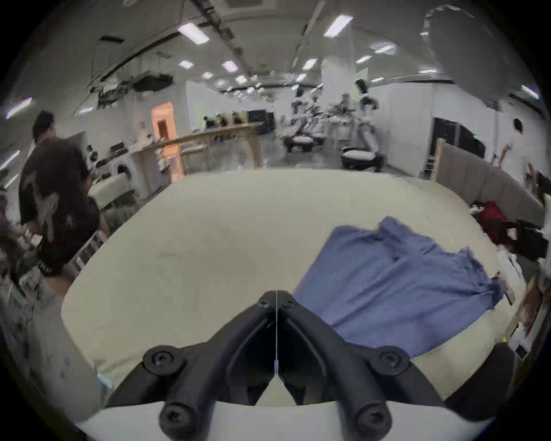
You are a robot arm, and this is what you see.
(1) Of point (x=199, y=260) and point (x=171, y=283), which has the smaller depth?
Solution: point (x=171, y=283)
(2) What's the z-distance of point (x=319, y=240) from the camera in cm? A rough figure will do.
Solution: 43
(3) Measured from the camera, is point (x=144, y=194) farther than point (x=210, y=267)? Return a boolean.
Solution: true
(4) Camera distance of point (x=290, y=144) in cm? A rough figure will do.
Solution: 340
